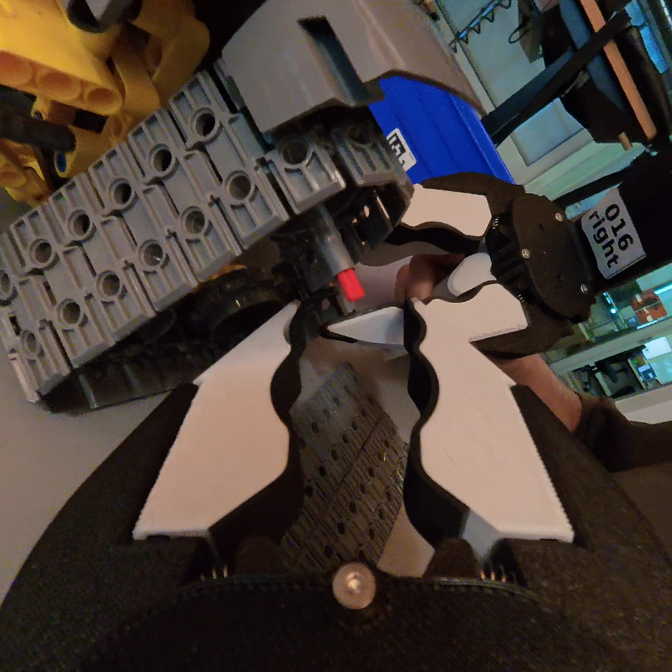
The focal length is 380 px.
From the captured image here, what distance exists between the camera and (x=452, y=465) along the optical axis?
7.2 cm

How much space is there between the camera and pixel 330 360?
0.718 feet

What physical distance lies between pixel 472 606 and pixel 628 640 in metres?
0.021

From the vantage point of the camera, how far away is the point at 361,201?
0.324 feet

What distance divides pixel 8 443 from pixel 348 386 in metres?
0.141

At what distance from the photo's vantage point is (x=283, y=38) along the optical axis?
7.1 cm

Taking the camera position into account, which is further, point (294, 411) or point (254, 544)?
point (294, 411)

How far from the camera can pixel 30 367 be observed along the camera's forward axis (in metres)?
0.105

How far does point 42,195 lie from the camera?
120 mm

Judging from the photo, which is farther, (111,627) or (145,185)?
(145,185)

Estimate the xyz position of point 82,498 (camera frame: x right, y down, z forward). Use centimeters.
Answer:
(-4.4, 2.9, 7.0)

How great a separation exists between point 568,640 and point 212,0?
0.125 m

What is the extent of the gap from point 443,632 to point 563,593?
20 millimetres

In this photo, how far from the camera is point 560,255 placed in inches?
7.83

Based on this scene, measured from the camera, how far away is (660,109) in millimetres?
1166

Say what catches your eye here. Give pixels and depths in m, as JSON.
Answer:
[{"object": "blue bin", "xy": [437, 136], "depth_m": 0.366}]

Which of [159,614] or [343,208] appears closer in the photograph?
[159,614]

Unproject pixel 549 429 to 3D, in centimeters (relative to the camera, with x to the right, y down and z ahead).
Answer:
(4.6, 2.0, 7.8)
